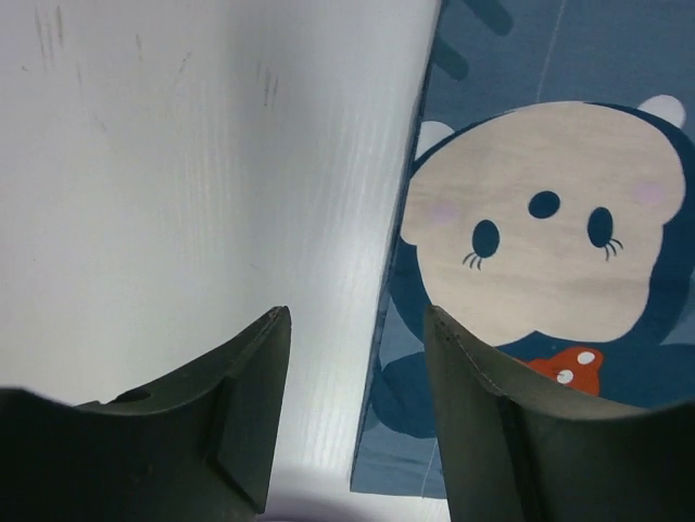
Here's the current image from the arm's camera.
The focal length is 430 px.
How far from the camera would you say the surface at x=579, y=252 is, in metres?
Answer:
0.210 metres
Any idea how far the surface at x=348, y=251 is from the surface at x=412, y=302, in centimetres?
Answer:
4.5 centimetres
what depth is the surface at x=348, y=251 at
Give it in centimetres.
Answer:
21.3 centimetres
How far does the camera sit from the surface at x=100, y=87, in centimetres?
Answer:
18.1 centimetres
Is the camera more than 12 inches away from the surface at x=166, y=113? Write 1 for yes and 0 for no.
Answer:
0
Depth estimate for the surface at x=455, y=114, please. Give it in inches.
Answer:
7.2 inches
